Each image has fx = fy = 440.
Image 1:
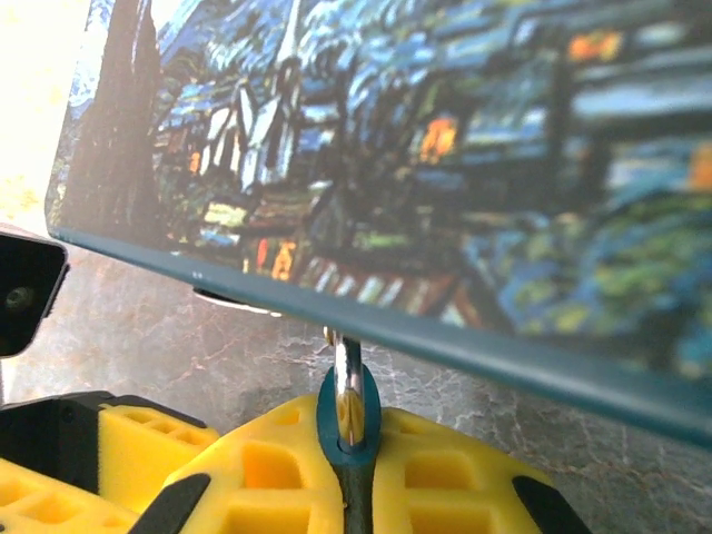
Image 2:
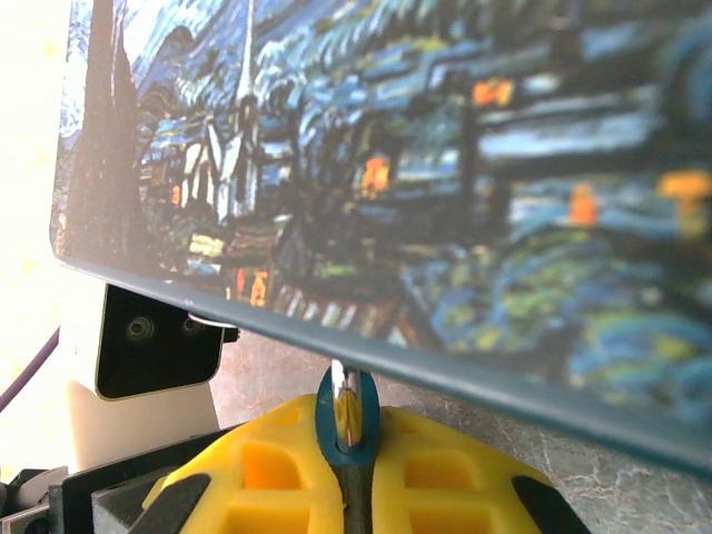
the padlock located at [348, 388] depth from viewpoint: 68 millimeters.
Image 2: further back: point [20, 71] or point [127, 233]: Point [20, 71].
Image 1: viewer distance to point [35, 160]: 561 millimeters.
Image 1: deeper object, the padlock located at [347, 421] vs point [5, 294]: Point [5, 294].
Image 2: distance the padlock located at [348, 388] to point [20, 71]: 696 millimeters.
